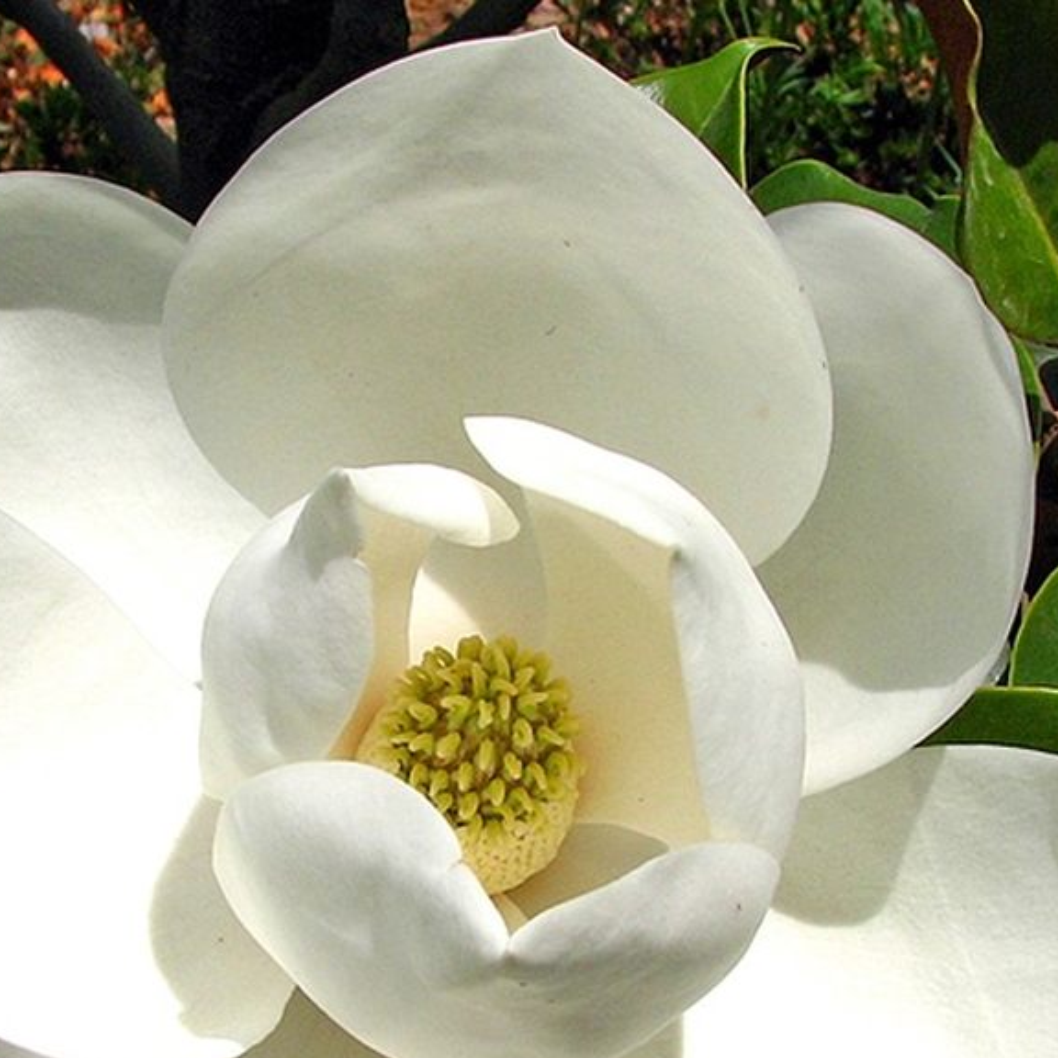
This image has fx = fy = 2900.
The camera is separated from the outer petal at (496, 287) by 15.4 in.
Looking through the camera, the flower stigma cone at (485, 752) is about 15.9 in away.
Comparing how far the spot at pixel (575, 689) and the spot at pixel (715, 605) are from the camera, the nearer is the spot at pixel (715, 605).
